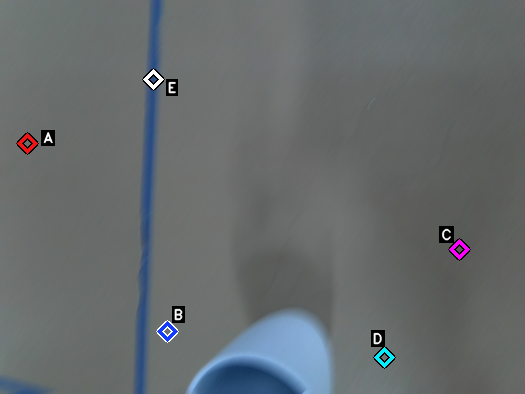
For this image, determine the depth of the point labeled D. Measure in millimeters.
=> Approx. 268mm.
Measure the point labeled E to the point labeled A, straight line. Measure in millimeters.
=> Approx. 130mm.
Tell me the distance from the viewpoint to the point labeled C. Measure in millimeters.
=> Approx. 251mm.
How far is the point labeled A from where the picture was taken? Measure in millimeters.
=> Approx. 325mm.
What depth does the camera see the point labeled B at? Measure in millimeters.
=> Approx. 307mm.
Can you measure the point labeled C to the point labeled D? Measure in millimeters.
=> Approx. 92mm.
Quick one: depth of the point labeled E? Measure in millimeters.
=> Approx. 293mm.
